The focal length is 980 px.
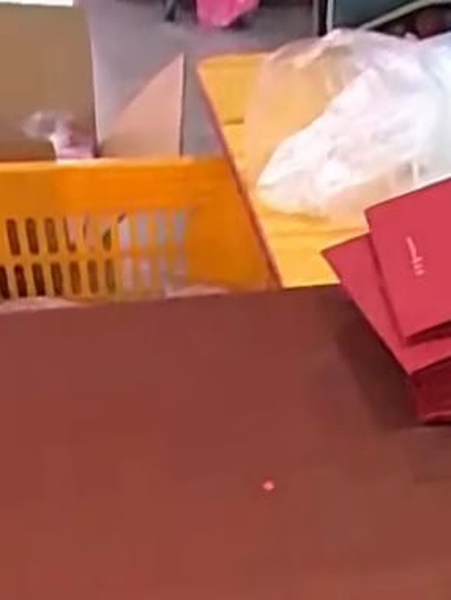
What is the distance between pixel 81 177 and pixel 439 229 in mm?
545

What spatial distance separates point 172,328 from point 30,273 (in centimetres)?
58.7

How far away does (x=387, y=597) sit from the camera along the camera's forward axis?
1.467ft

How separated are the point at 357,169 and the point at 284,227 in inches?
3.11

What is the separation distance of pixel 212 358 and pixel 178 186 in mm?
535

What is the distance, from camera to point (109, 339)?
0.619 meters

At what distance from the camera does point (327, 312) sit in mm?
631

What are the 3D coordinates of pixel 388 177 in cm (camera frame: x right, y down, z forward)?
(14.0, -10.4, 84.5)

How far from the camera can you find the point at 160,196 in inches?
44.16

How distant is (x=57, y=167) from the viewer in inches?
42.06

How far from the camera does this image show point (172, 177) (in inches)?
43.40

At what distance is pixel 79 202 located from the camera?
109.7 centimetres

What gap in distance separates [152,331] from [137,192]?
512mm

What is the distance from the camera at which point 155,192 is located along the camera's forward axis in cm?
111.7

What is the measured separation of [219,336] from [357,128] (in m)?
0.335

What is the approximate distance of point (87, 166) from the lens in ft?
3.511

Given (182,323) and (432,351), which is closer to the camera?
(432,351)

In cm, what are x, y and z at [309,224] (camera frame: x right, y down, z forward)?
(7.3, -6.5, 85.7)

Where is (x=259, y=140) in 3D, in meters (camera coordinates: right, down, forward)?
(0.033, -0.148, 0.946)
